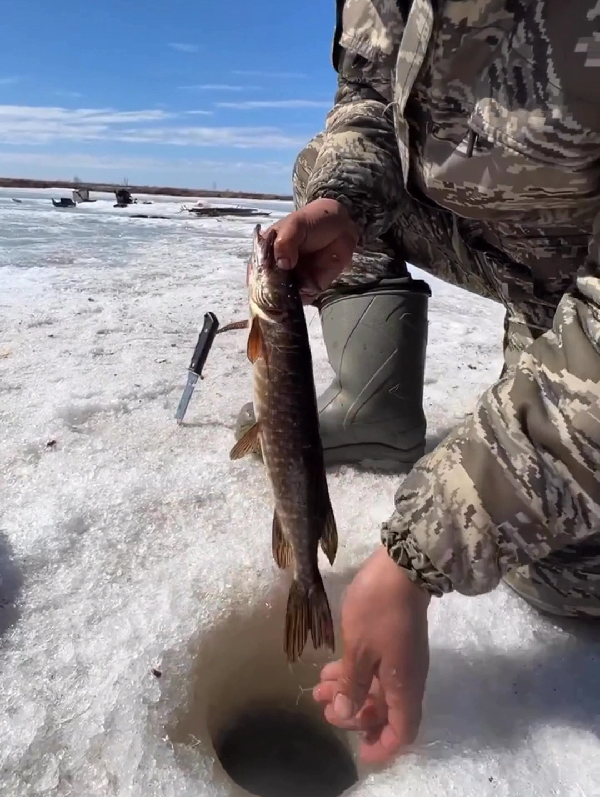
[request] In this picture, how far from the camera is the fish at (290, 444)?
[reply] Around 47.2 in.
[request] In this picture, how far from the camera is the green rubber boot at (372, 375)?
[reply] Around 60.1 in.
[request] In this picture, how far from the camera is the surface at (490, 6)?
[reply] Around 41.9 in.
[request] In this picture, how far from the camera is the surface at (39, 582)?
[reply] Around 47.7 in.
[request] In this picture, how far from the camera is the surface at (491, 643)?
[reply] Around 47.2 in.
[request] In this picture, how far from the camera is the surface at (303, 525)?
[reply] Around 46.6 in.
